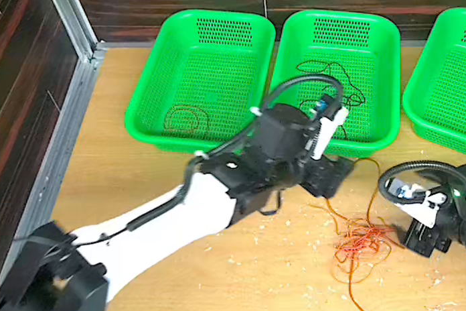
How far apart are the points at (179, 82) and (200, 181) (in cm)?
58.2
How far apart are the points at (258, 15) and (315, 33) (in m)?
0.146
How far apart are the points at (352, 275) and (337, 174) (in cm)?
24.2
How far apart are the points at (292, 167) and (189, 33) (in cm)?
60.0
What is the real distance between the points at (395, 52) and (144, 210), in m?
0.707
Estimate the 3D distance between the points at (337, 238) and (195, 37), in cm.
59.0
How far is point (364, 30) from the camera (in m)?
1.168
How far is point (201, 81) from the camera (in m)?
1.147
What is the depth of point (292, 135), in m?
0.641
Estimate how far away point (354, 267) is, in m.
0.879
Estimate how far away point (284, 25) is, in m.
1.133
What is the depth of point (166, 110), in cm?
109.5
